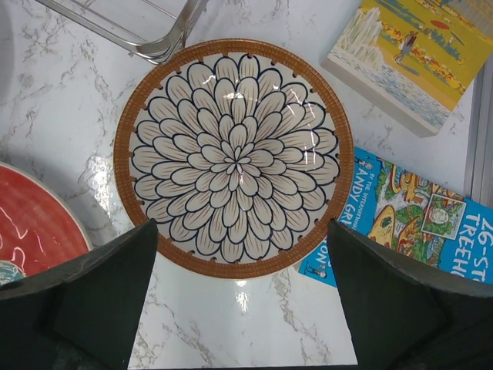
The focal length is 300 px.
(1) Can I get the width of the plate at (x=233, y=142)?
Solution: ~0.204 metres
